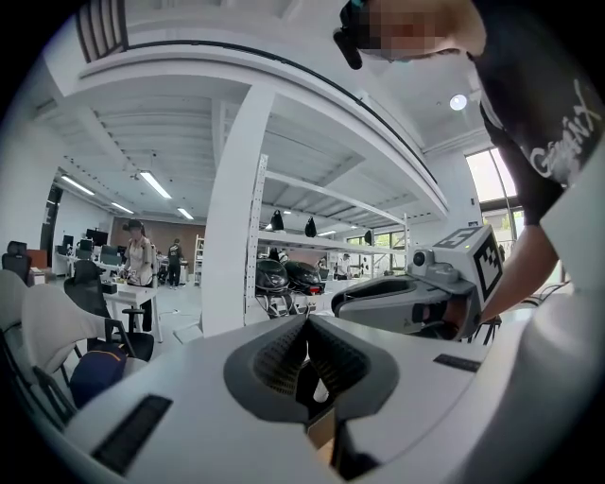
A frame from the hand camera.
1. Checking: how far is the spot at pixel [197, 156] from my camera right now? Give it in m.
1.91 m.
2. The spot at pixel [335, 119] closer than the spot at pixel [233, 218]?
No.
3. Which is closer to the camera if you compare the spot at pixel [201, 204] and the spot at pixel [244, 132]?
The spot at pixel [244, 132].
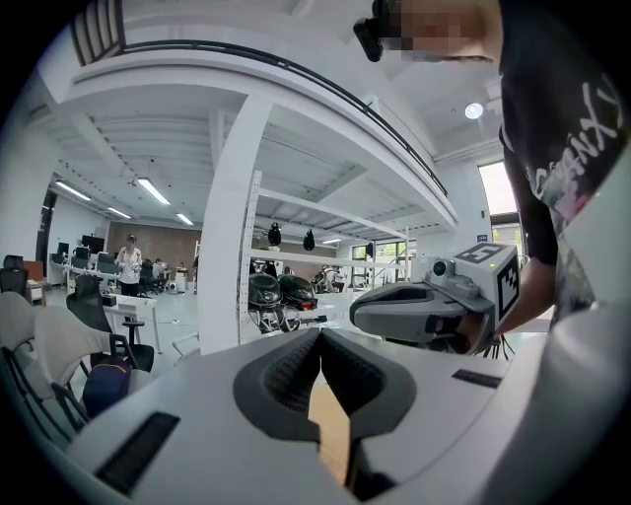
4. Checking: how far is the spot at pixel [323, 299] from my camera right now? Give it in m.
1.53 m.
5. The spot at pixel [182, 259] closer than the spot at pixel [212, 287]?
No.
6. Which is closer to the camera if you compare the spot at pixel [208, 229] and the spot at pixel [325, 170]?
The spot at pixel [208, 229].
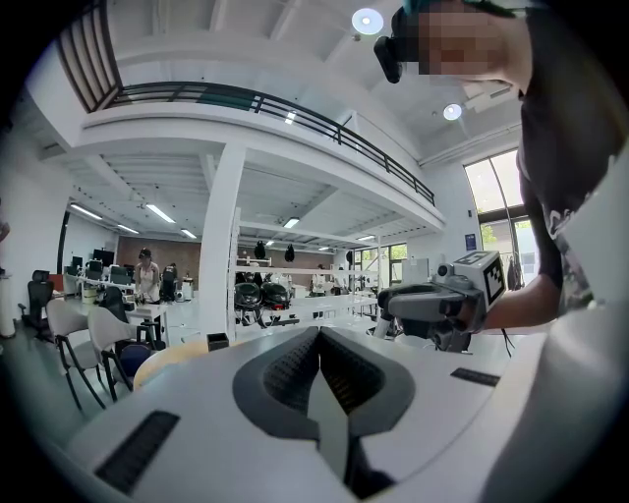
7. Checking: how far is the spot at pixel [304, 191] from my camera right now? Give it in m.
2.67 m.
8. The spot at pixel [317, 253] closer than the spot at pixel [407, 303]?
No.
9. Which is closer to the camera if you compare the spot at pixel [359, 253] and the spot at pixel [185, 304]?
The spot at pixel [185, 304].
